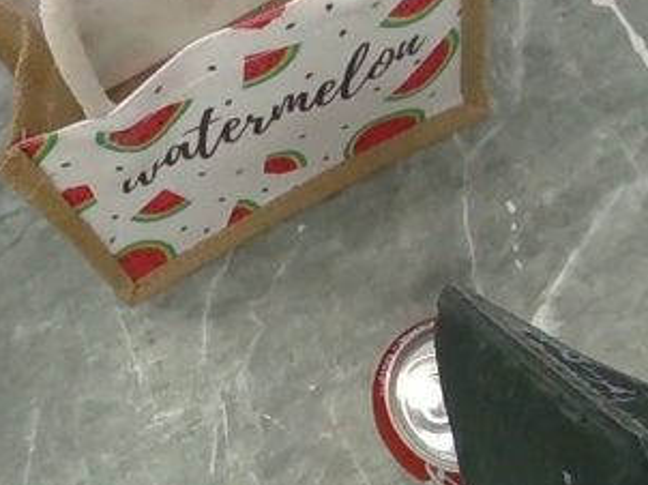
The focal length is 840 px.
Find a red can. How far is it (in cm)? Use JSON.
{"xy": [417, 406], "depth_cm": 29.9}
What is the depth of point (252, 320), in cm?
44.1
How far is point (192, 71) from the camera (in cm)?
34.0
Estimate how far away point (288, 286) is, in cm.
44.3
